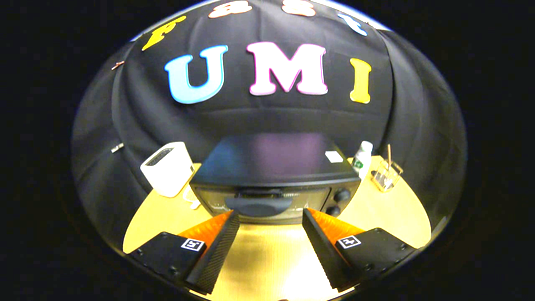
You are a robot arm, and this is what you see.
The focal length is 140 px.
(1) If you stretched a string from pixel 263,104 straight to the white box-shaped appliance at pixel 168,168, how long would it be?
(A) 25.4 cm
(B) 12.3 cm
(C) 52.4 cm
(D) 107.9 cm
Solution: C
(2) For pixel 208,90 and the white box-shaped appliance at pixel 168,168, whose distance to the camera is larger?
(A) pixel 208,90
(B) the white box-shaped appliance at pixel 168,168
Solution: A
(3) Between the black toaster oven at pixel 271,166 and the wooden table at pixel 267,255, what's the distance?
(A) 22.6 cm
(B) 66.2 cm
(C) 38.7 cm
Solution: A
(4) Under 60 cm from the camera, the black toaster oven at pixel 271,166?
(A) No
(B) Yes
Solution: B
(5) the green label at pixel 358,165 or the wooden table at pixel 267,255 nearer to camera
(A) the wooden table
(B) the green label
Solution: A
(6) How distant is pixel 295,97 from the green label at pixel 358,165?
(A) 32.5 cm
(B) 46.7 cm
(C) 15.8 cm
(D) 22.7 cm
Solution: B
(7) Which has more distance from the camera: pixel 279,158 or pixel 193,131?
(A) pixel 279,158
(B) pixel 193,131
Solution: B
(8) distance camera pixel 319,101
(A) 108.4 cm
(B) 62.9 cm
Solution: B
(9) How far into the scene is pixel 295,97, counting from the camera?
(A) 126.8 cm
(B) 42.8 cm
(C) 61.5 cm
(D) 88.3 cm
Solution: C
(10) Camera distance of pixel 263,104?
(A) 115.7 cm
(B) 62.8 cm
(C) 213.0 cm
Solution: B
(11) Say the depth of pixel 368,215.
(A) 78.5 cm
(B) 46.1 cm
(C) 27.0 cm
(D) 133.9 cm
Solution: C
